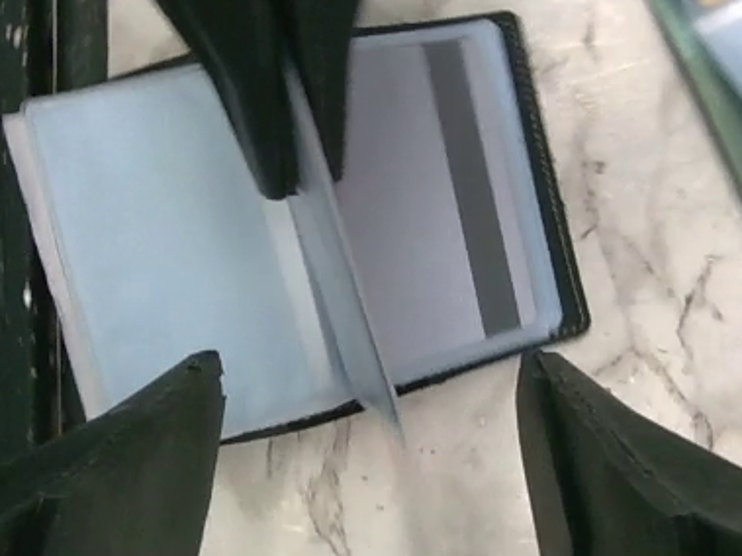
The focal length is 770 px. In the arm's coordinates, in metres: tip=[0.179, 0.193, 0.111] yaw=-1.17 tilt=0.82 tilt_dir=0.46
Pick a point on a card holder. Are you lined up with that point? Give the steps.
Card holder: pixel (402, 275)
Spot straight below the gripper: (402, 329)
Offset right in the image: about 0.000 m
Offset up in the image: about 0.015 m
Image right, in the arm's axes = (cos(yaw), sin(yaw)) = (cos(-1.17), sin(-1.17)) = (0.390, -0.921)
Image up, in the arm's axes = (-sin(yaw), cos(yaw)) = (0.921, 0.390)
Move = offset right * image right + offset up * image up = 0.000 * (0.390, -0.921) + 0.015 * (0.921, 0.390) = (0.014, 0.006) m
Target = tip + move = (0.179, 0.193) + (0.014, 0.006) = (0.193, 0.199) m
Length of the move = sqrt(0.014^2 + 0.006^2) = 0.015 m
Lined up (within 0.02 m)? 0.015 < 0.02, so yes
